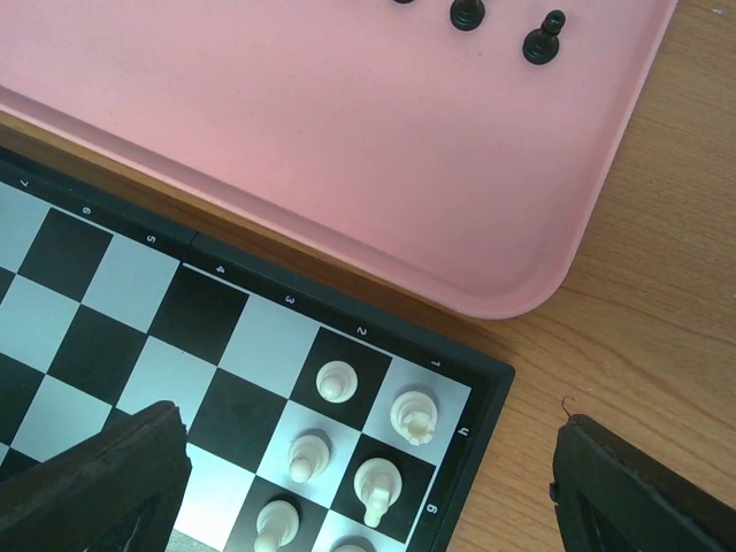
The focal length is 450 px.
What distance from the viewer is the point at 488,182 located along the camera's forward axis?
19.9 cm

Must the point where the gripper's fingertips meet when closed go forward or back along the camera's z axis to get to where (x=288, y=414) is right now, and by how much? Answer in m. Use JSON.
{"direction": "forward", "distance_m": 0.082}

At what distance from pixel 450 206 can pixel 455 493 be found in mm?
117

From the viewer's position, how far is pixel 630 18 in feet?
0.671

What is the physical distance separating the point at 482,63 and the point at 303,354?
0.152 m

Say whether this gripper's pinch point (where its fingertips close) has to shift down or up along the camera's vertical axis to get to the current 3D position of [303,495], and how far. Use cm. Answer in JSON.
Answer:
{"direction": "down", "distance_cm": 5.1}

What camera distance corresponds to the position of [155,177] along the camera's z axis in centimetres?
19.2

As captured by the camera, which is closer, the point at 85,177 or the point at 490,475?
the point at 490,475

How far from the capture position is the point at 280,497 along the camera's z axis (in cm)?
17.4

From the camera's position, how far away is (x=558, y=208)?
0.645 ft

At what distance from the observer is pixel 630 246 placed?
0.641 feet

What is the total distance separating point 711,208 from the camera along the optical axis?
19.6cm

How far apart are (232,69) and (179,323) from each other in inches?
4.71

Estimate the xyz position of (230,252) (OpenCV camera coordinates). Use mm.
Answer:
(-57, -9, 186)

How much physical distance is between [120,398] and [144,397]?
0.033 ft

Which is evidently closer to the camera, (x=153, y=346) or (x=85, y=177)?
(x=153, y=346)

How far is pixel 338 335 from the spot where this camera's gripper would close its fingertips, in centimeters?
8.6

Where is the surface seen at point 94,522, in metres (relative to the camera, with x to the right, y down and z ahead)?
(-0.043, 0.039, 0.070)

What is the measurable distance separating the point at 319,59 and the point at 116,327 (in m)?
0.148

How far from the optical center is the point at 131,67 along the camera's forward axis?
21.2 centimetres

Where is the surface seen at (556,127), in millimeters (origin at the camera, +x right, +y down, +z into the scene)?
(84, -66, 200)

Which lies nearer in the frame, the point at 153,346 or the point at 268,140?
the point at 153,346

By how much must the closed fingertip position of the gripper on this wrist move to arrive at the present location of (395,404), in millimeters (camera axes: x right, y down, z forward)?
(9, 16, 77)

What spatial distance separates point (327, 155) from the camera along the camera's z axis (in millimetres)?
203

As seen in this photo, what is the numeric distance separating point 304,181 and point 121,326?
9.8cm
